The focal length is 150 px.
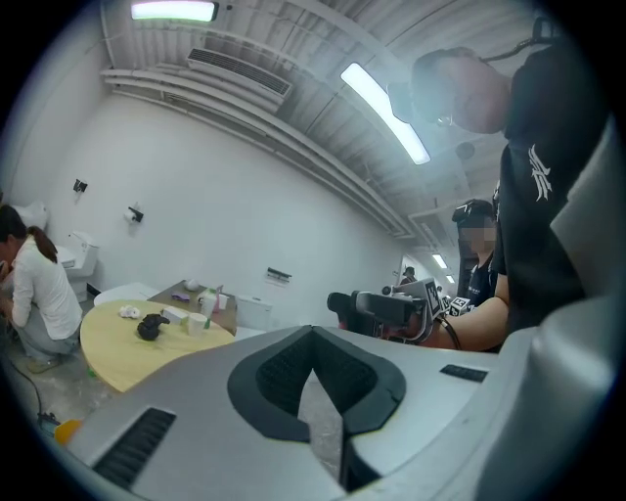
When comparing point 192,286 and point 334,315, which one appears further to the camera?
point 334,315

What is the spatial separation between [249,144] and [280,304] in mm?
2062

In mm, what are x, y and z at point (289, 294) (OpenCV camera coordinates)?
(-290, 523, 1789)

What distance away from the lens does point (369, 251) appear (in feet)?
8.481

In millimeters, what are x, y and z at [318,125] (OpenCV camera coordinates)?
(75, -1567, 1499)

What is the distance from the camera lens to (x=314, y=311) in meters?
1.967

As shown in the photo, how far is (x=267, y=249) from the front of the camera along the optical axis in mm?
1671

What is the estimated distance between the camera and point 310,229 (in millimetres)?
1968

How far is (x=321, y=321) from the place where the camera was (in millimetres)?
2020

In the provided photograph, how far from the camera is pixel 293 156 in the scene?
177.4cm

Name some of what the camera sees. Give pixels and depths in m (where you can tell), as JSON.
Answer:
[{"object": "table", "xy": [107, 356]}, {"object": "white cup", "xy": [199, 325], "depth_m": 0.453}]

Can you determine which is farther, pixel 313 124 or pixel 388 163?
pixel 388 163

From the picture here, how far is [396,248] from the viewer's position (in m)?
3.105

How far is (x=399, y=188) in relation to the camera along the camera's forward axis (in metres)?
2.065

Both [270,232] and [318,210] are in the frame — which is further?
[318,210]

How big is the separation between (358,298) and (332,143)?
2175mm

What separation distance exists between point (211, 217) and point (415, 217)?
9.891ft

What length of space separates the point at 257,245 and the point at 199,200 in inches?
32.00
